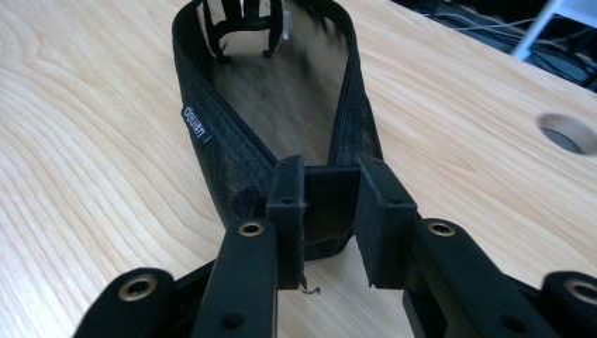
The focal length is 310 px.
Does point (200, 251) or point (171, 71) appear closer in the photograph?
point (200, 251)

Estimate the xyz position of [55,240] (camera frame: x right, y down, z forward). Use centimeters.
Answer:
(-12.7, 3.7, 15.9)

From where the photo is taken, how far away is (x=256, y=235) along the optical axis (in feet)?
0.231

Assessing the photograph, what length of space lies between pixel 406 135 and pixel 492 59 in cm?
17.0

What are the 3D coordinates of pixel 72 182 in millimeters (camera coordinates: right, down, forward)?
(-135, 8, 182)

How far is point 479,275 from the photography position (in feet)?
0.190

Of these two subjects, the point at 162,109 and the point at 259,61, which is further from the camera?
the point at 259,61

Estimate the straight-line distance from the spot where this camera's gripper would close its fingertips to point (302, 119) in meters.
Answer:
0.131

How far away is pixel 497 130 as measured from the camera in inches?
9.71

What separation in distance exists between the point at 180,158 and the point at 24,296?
0.102 metres

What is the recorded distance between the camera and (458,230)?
72 millimetres

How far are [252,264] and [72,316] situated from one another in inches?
5.14

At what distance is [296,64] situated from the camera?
26.5cm

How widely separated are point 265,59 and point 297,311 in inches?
8.25

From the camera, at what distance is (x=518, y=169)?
0.221m

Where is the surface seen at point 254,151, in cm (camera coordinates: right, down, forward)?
(-1.7, -0.7, 11.6)

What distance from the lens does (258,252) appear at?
0.065m

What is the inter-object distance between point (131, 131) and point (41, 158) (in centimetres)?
5.4

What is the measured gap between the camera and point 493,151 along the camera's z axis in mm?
231

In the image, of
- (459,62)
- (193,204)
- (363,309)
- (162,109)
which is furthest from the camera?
(459,62)

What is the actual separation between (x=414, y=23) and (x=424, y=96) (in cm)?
13.8

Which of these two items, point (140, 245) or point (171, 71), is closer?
point (140, 245)

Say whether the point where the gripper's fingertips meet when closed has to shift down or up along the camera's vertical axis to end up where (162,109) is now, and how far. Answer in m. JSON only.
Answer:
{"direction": "up", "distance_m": 0.051}

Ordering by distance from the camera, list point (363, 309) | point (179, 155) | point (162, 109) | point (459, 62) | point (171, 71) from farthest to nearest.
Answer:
point (459, 62) → point (171, 71) → point (162, 109) → point (179, 155) → point (363, 309)

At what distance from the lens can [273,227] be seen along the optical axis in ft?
0.241

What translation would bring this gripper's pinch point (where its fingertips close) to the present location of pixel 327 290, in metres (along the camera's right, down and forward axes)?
(0.006, 0.056, 0.043)

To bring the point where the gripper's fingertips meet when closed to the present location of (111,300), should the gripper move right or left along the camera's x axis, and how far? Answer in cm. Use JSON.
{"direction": "left", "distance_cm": 4.2}
